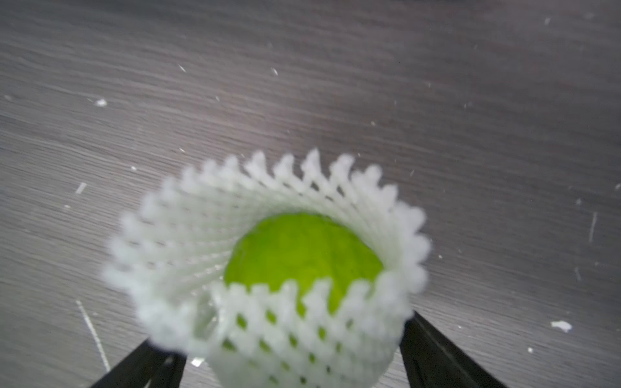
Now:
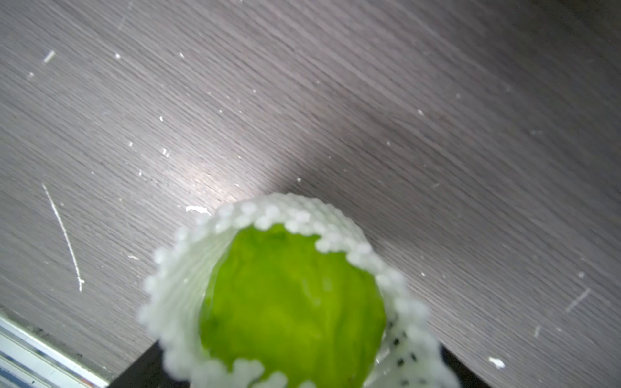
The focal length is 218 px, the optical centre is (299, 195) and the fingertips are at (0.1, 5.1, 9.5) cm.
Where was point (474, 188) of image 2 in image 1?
[444, 163]
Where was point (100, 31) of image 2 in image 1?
[118, 155]
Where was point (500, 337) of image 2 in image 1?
[548, 294]
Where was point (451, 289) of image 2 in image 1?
[472, 261]
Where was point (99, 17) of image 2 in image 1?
[117, 146]
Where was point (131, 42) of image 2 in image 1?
[142, 154]
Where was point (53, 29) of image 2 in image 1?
[83, 166]
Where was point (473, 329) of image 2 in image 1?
[517, 296]
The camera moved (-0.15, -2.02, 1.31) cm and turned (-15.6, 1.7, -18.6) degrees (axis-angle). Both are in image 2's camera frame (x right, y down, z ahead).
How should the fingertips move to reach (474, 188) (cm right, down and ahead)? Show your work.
Same point in image 1: (444, 163)
Lens distortion: small
Corrected for the turn = (444, 163) rotated by (15.6, -1.7, 18.6) degrees = (454, 151)
Disparity in y = 151 - 188 = -37 px
Pixels from centre = 151 - 195 = -44 px
Depth = (focal length · move down - pixels from centre · move ahead) / disparity = (218 · (-2.02) - (-44) · 1.31) / (-37) = (-440.36 - (-57.64)) / (-37) = -382.72 / (-37) = 10.3 cm
Right of the camera = (x - centre x) · depth / focal length = (474 - 299) · 10.3 / 218 = 8.3 cm
Down from the camera = (y - centre y) · depth / focal length = (188 - 195) · 10.3 / 218 = -0.3 cm
From the fingertips = (right, down, depth) - fingertips = (8.3, -0.3, 10.3) - (0.1, 5.1, 9.5) = (8.2, -5.4, 0.8) cm
Would the fingertips close on that exact spot? no
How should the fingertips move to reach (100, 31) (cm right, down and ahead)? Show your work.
Same point in image 1: (118, 155)
Lens distortion: small
Corrected for the turn = (118, 155) rotated by (15.6, -1.7, 18.6) degrees = (117, 18)
Disparity in x = 117 - 100 = 17 px
Pixels from centre = 117 - 299 = -182 px
Depth = (focal length · move right - pixels from centre · move ahead) / disparity = (218 · (-0.15) - (-182) · 1.31) / 17 = (-32.7 - (-238.42)) / 17 = 205.72 / 17 = 12.1 cm
Right of the camera ≈ -11.1 cm
Down from the camera ≈ -8.6 cm
From the fingertips = (right, down, depth) - fingertips = (-11.1, -8.6, 12.1) - (0.1, 5.1, 9.5) = (-11.2, -13.7, 2.6) cm
Would the fingertips close on that exact spot? no
